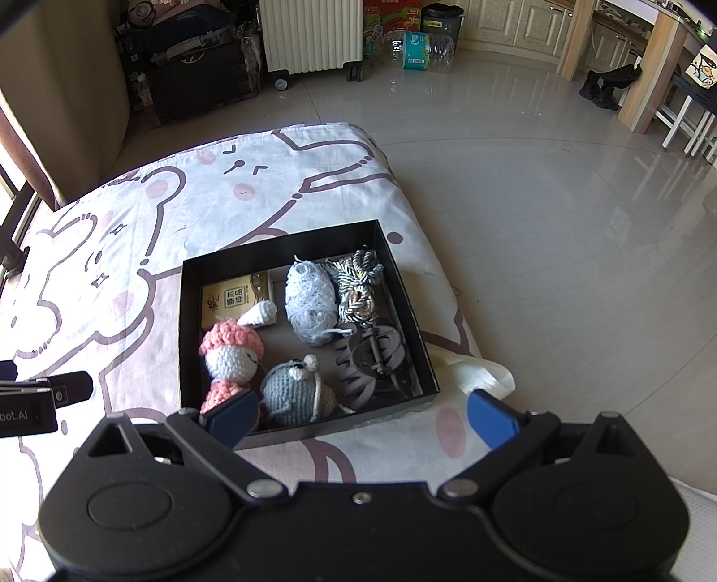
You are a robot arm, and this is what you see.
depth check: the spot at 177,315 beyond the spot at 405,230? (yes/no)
No.
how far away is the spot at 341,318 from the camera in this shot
30.2 centimetres from the camera.
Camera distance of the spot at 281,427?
The camera is 24.5 centimetres from the spot at 281,427.
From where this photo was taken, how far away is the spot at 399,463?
Depth: 26.9 centimetres.
